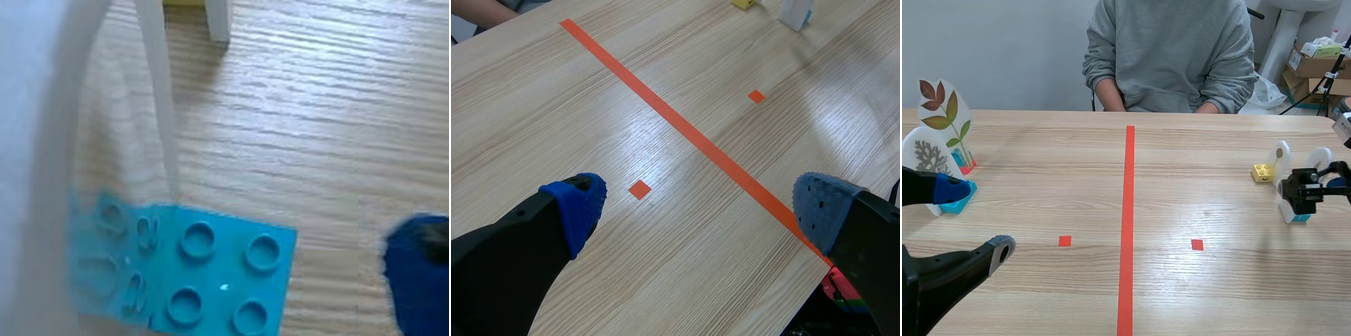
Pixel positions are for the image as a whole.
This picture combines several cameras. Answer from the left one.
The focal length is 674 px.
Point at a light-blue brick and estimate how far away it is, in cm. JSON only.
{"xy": [211, 276], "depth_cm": 16.7}
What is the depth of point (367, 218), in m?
0.195
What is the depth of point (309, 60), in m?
0.203
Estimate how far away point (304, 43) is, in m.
0.204
